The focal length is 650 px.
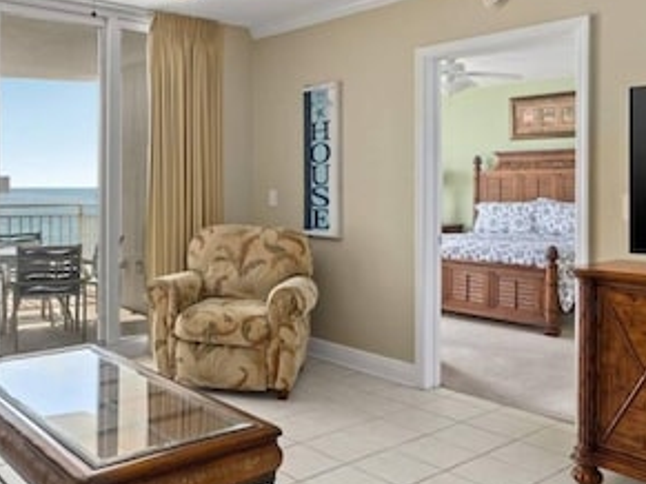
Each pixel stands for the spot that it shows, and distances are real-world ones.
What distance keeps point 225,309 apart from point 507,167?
16.1ft

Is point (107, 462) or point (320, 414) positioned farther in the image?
point (320, 414)

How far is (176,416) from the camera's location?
222 centimetres

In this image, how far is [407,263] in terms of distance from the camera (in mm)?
4364

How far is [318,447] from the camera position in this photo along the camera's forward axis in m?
3.30

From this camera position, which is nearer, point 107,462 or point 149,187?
point 107,462

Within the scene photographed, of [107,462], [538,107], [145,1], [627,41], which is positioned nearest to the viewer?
[107,462]

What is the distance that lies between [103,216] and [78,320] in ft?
2.49

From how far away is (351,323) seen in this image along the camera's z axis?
471 centimetres

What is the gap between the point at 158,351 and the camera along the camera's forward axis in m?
4.13

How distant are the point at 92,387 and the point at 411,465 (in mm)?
1513

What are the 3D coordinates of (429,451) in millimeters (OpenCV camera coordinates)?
(463, 984, 3367)

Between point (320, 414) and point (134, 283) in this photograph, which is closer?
point (320, 414)

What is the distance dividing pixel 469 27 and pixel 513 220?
3.70 meters

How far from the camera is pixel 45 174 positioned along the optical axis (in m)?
4.08

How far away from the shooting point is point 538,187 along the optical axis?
7695 millimetres

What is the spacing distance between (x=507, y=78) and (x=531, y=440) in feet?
14.4

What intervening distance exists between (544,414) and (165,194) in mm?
2725

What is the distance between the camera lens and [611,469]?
3.07 m

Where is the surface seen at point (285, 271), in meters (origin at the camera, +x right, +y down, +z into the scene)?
(-0.29, 0.19, 4.47)

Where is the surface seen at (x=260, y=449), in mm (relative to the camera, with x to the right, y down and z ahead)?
(-207, 629, 2053)

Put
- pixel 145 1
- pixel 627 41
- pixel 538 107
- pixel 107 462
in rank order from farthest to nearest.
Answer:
pixel 538 107 > pixel 145 1 > pixel 627 41 > pixel 107 462

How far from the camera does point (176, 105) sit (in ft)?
15.3
